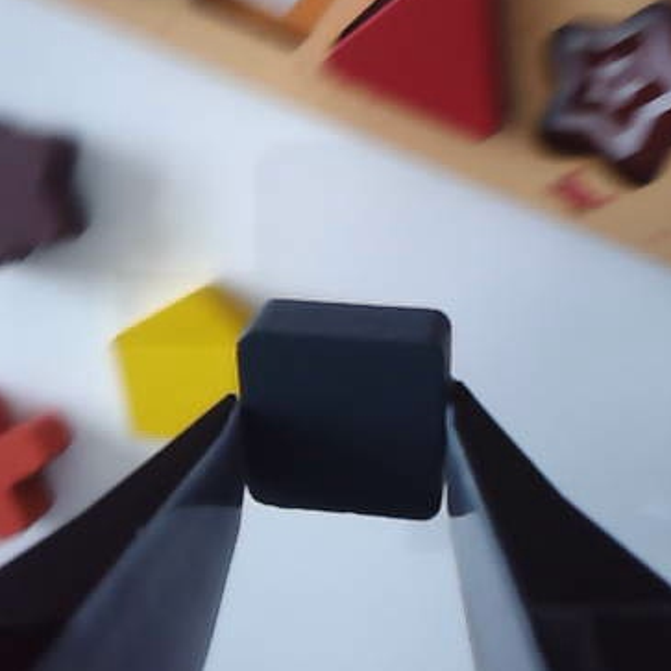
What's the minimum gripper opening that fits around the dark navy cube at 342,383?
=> Close to 2.9 cm.
